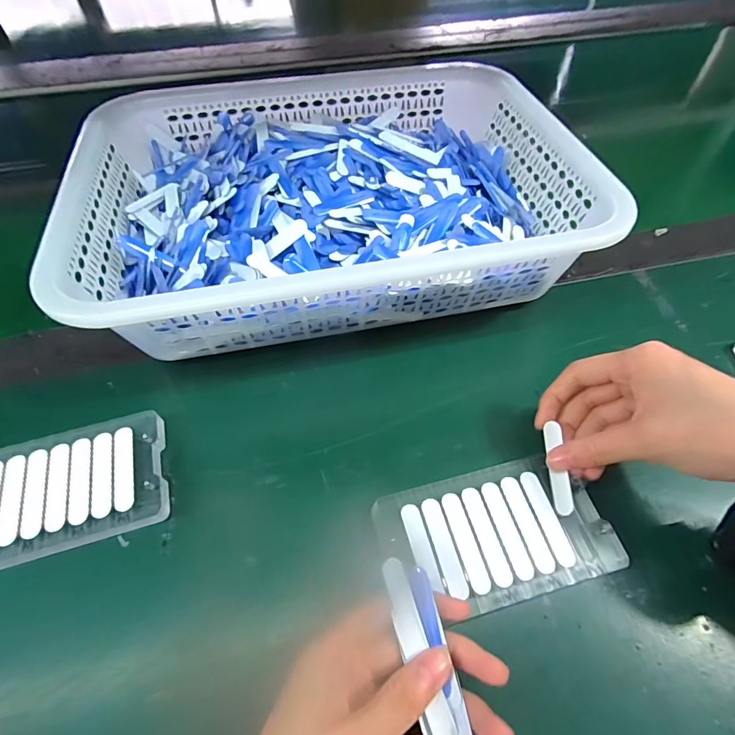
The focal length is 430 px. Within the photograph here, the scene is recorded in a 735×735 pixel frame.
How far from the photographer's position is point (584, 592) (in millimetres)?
225

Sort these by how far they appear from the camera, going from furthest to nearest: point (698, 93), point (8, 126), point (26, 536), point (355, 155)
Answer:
point (698, 93)
point (8, 126)
point (355, 155)
point (26, 536)

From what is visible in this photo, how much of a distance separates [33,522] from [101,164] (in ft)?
0.839

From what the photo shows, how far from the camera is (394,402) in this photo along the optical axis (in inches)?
11.61

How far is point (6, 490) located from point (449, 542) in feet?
0.816

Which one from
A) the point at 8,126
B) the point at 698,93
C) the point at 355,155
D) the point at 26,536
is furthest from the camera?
the point at 698,93

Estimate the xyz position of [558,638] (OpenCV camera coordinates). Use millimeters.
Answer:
(96, 136, 215)

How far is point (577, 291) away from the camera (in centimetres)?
34.6

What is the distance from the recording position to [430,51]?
1.999ft

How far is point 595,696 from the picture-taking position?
0.665 feet

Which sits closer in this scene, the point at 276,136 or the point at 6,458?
the point at 6,458

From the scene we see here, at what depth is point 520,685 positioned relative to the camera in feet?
0.672

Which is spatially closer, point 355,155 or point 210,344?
point 210,344

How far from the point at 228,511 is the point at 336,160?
0.277 m

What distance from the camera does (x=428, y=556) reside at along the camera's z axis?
0.222 metres

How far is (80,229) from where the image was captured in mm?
273

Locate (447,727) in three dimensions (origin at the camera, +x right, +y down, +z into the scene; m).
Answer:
(0.033, 0.147, 0.175)

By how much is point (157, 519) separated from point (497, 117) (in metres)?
0.422

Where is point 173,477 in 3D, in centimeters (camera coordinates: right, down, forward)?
(-11.7, 6.6, 25.8)

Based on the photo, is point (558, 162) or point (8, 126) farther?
point (8, 126)

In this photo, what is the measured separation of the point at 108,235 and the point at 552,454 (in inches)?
12.86

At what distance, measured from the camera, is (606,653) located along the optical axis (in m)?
0.211

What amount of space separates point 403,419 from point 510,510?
0.283ft
